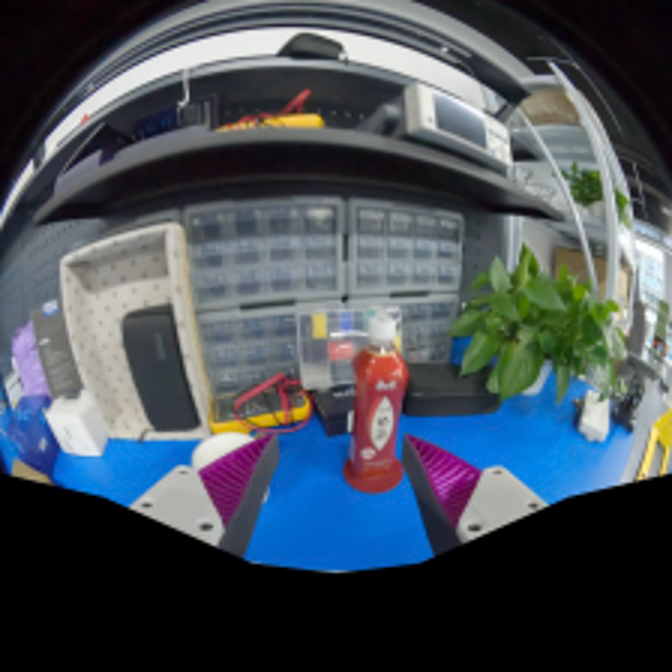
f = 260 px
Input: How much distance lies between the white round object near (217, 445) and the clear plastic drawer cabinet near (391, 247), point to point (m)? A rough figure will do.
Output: 0.45 metres
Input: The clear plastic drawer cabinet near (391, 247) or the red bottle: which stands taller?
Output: The clear plastic drawer cabinet
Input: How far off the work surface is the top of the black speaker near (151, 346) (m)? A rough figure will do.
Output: 0.23 metres
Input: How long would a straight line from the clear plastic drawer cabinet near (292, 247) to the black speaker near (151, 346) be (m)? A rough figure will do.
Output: 0.29 metres
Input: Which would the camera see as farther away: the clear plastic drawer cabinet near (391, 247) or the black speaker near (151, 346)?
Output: The clear plastic drawer cabinet
